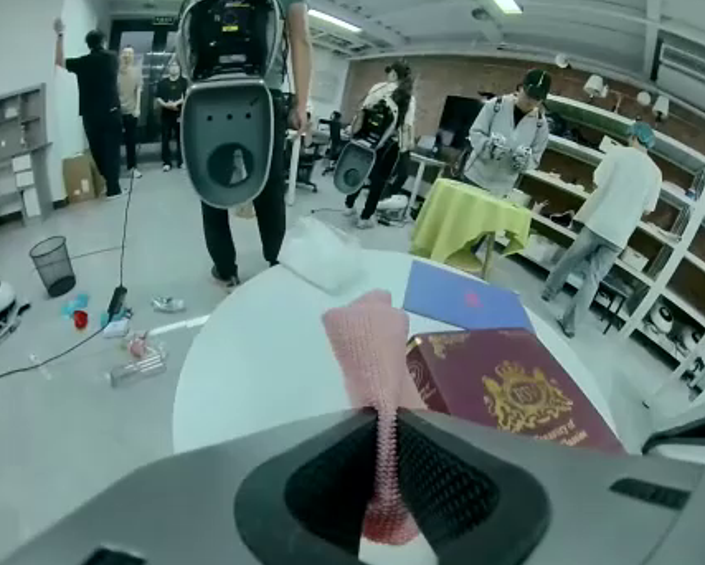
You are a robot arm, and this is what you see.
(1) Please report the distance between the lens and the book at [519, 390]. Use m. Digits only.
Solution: 0.172
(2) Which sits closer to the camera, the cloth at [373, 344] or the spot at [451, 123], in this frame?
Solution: cloth at [373, 344]
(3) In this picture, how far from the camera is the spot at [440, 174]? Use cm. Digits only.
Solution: 328.5
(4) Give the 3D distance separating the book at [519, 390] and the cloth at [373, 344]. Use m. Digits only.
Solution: 0.156
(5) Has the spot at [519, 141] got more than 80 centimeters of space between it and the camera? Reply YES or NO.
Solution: YES.
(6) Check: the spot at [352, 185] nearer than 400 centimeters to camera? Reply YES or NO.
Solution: YES.
